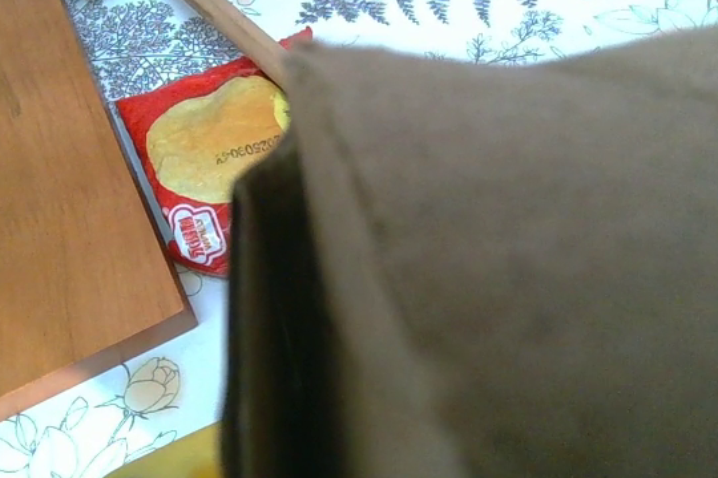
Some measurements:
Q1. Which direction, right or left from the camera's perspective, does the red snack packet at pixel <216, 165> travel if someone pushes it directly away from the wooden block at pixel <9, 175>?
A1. Right

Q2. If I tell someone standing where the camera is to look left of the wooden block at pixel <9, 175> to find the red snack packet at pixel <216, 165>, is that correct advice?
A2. No

